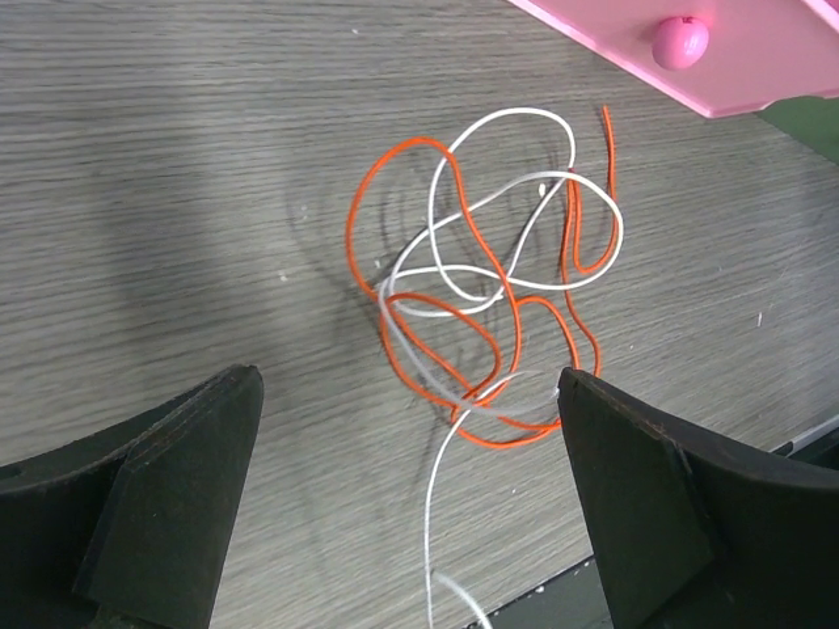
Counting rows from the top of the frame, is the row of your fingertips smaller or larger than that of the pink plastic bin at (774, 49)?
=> larger
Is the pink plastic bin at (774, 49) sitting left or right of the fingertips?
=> right
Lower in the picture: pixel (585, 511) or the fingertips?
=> pixel (585, 511)
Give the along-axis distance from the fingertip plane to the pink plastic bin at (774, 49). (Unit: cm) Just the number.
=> 11.5
